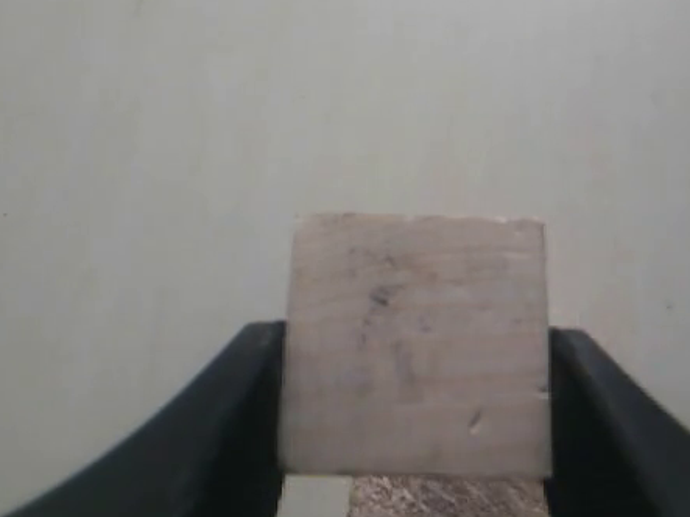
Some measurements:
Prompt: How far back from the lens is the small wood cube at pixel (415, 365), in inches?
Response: 4 in

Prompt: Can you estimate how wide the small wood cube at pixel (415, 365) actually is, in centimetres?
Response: 4 cm

